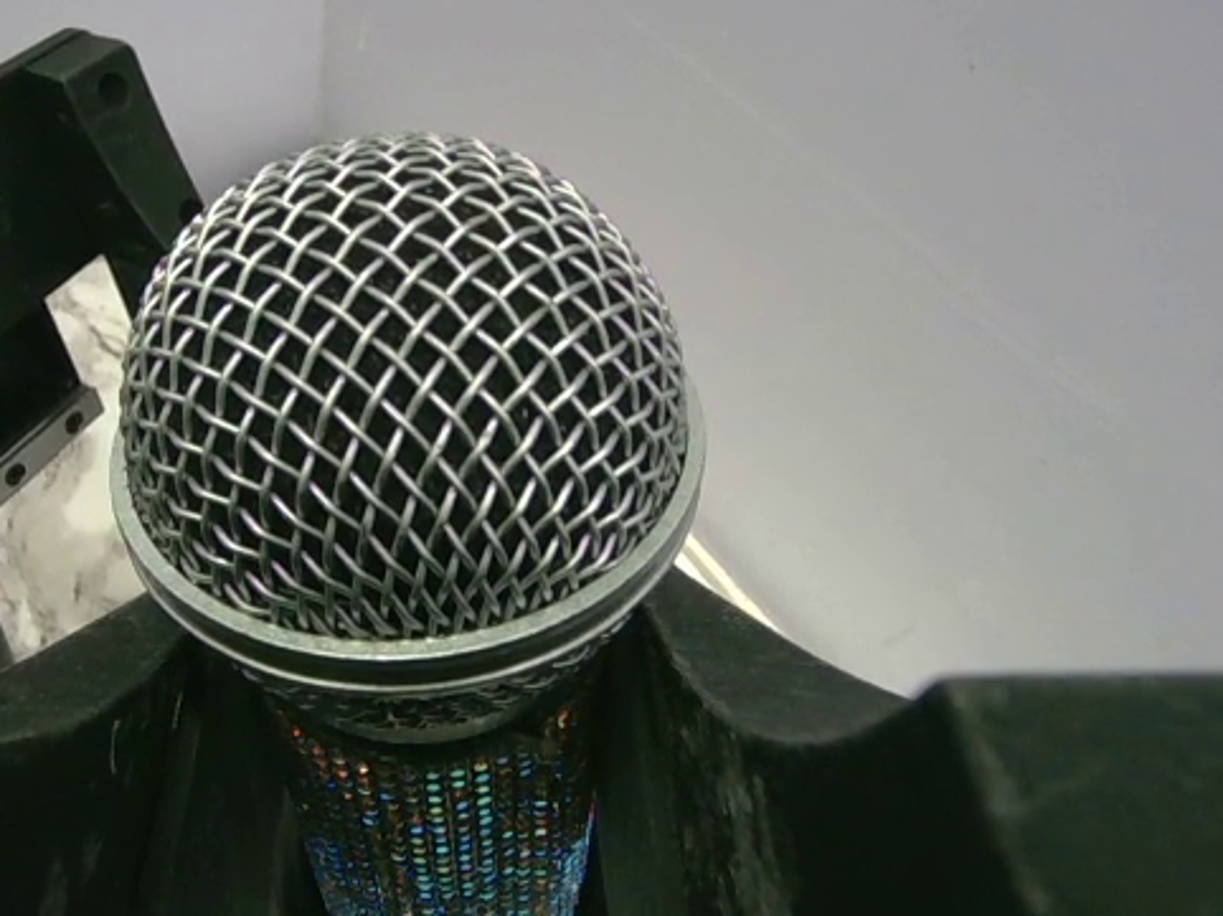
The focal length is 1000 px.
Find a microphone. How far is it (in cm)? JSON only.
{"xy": [407, 389], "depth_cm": 7.5}
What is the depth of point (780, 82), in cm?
41.3
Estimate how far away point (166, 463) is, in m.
0.081
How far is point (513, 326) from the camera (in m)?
0.078
